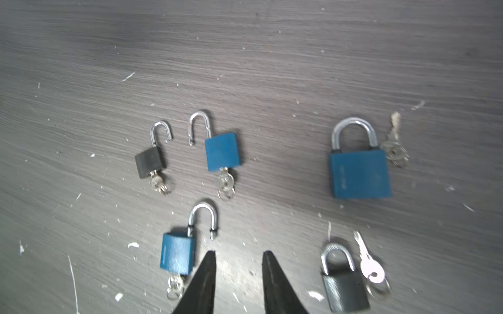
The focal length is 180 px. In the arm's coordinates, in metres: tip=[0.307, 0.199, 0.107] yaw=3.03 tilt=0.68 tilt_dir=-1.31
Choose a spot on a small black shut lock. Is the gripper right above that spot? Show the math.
Small black shut lock: pixel (344, 290)
Going straight down, the gripper lands at: (263, 225)
Offset right in the image ≈ 0.070 m
Offset up in the image ≈ -0.048 m
Image right, in the arm's axes = (cos(yaw), sin(yaw)) = (cos(3.03), sin(3.03)) = (-0.994, 0.111)
Image up, in the arm's axes = (-sin(yaw), cos(yaw)) = (-0.111, -0.994)
Move = offset right × image right + offset up × image up = 0.070 × (-0.994, 0.111) + (-0.048) × (-0.111, -0.994) = (-0.064, 0.055) m
Goal = tip + move = (0.307, 0.199) + (-0.064, 0.055) = (0.243, 0.254) m
Distance to move = √((-0.064)² + 0.055²) = 0.084 m
Lined up (within 0.02 m)? 0.084 ≥ 0.02, so no
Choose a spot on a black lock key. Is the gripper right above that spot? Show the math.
Black lock key: pixel (155, 180)
Going straight down, the gripper lands at: (263, 225)
Offset right in the image ≈ -0.130 m
Offset up in the image ≈ 0.045 m
Image right, in the arm's axes = (cos(yaw), sin(yaw)) = (cos(3.03), sin(3.03)) = (-0.994, 0.111)
Image up, in the arm's axes = (-sin(yaw), cos(yaw)) = (-0.111, -0.994)
Move = offset right × image right + offset up × image up = -0.130 × (-0.994, 0.111) + 0.045 × (-0.111, -0.994) = (0.124, -0.059) m
Goal = tip + move = (0.307, 0.199) + (0.124, -0.059) = (0.431, 0.140) m
Distance to move = √(0.124² + (-0.059)²) = 0.137 m
Lined up (within 0.02 m)? 0.137 ≥ 0.02, so no
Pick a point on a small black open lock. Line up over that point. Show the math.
Small black open lock: pixel (149, 162)
Going straight down, the gripper lands at: (263, 225)
Offset right in the image ≈ -0.134 m
Offset up in the image ≈ 0.065 m
Image right, in the arm's axes = (cos(yaw), sin(yaw)) = (cos(3.03), sin(3.03)) = (-0.994, 0.111)
Image up, in the arm's axes = (-sin(yaw), cos(yaw)) = (-0.111, -0.994)
Move = offset right × image right + offset up × image up = -0.134 × (-0.994, 0.111) + 0.065 × (-0.111, -0.994) = (0.126, -0.079) m
Goal = tip + move = (0.307, 0.199) + (0.126, -0.079) = (0.433, 0.120) m
Distance to move = √(0.126² + (-0.079)²) = 0.149 m
Already lined up (within 0.02 m)? 0.149 ≥ 0.02, so no
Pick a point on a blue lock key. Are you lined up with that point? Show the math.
Blue lock key: pixel (226, 182)
Going straight down, the gripper lands at: (263, 225)
Offset right in the image ≈ -0.039 m
Offset up in the image ≈ 0.042 m
Image right, in the arm's axes = (cos(yaw), sin(yaw)) = (cos(3.03), sin(3.03)) = (-0.994, 0.111)
Image up, in the arm's axes = (-sin(yaw), cos(yaw)) = (-0.111, -0.994)
Move = offset right × image right + offset up × image up = -0.039 × (-0.994, 0.111) + 0.042 × (-0.111, -0.994) = (0.034, -0.046) m
Goal = tip + move = (0.307, 0.199) + (0.034, -0.046) = (0.341, 0.153) m
Distance to move = √(0.034² + (-0.046)²) = 0.057 m
Lined up (within 0.02 m)? 0.057 ≥ 0.02, so no
